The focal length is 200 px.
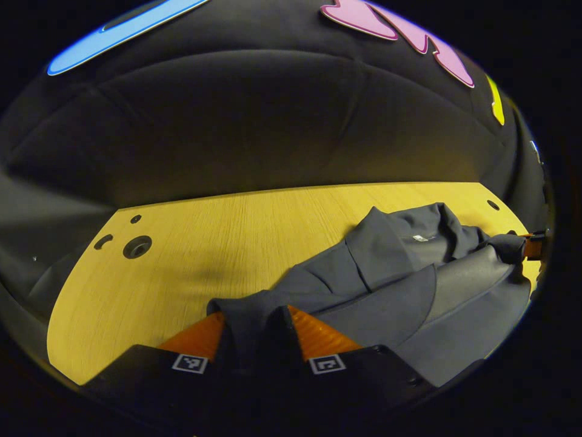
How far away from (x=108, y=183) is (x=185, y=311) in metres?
0.295

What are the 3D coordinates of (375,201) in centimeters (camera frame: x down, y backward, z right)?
(-3.5, -31.9, 15.0)

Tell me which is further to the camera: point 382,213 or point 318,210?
point 318,210

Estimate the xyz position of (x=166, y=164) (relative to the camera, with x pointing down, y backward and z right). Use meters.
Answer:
(-0.097, -0.240, -0.185)

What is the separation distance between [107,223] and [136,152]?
200 millimetres

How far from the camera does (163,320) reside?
141 millimetres

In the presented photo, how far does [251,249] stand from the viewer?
23.2cm

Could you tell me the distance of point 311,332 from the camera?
0.097 meters

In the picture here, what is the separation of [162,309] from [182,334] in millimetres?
108

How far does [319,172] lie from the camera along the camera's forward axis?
12.69 inches

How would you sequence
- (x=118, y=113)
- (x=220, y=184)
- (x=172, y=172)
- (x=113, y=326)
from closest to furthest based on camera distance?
(x=113, y=326), (x=118, y=113), (x=172, y=172), (x=220, y=184)

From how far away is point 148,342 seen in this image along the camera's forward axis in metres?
0.113

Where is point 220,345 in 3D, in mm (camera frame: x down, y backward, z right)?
(77, -77, -34)

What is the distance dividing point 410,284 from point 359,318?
7.4 centimetres

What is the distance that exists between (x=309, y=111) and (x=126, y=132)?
25.3cm

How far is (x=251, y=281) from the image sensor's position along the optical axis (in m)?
0.194

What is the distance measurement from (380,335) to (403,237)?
0.491 ft

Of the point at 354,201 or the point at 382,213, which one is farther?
the point at 354,201

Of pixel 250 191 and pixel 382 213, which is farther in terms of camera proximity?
pixel 250 191

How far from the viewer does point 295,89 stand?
18.6cm

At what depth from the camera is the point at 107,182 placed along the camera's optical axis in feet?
0.737

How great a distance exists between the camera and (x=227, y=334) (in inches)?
3.66

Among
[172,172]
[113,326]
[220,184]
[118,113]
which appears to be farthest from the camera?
[220,184]
